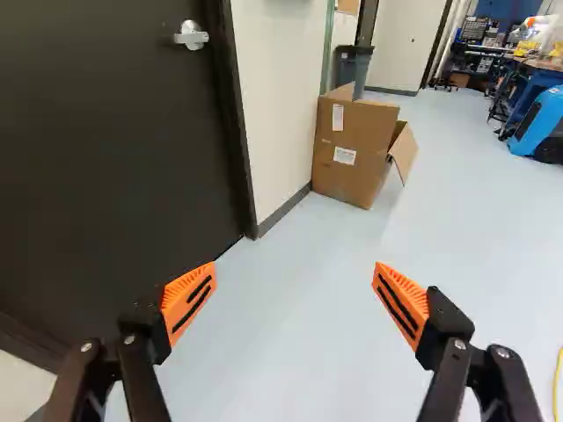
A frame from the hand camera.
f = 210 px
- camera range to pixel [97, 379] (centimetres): 9.6
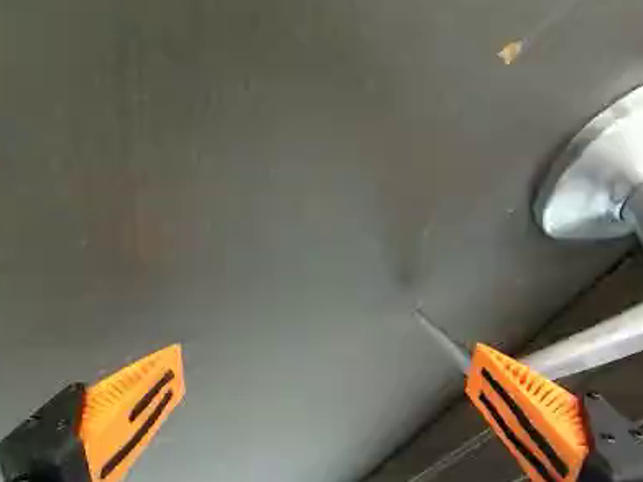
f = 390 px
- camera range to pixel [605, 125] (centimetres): 14.8
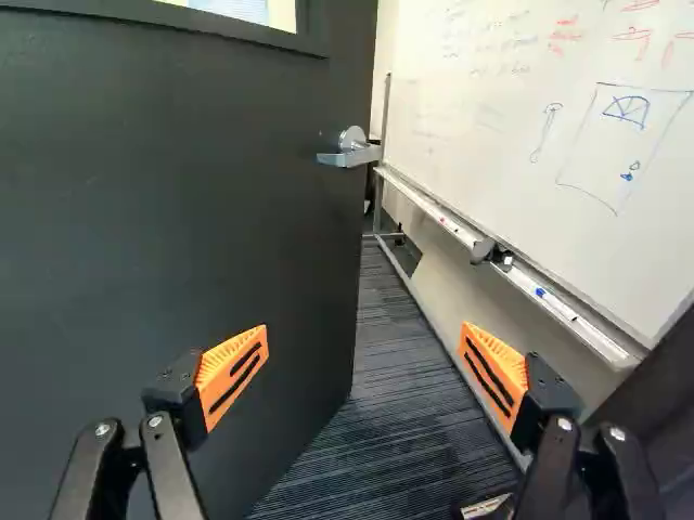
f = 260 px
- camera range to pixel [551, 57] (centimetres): 64.1
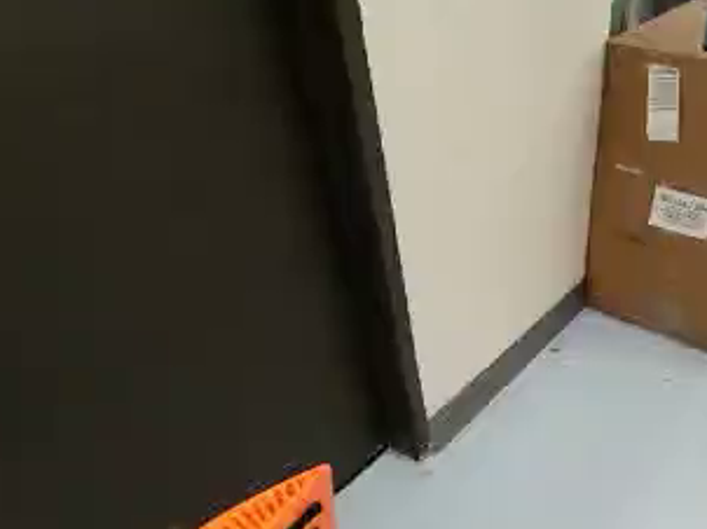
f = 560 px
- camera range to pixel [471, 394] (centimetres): 110.3
